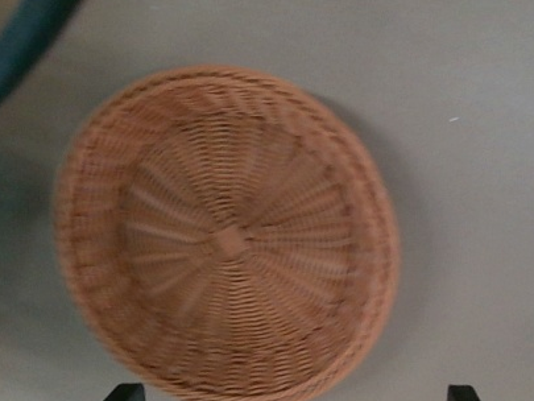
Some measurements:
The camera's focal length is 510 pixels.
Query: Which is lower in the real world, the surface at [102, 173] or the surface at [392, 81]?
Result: The surface at [392, 81] is lower.
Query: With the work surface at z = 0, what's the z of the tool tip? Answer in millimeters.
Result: The tips are 290 mm up.
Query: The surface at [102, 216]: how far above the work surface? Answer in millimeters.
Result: It's 27 mm up.
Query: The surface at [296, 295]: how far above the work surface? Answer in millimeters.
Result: It's 16 mm up.
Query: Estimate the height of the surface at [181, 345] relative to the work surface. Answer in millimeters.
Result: It's 22 mm up.
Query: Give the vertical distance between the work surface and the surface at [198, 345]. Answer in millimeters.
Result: It's 17 mm up.
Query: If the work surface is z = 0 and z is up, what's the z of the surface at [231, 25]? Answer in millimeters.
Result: It's 0 mm up.
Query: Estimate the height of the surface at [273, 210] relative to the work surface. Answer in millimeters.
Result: Its height is 16 mm.
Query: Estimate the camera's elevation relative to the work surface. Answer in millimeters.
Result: The camera is at 431 mm.
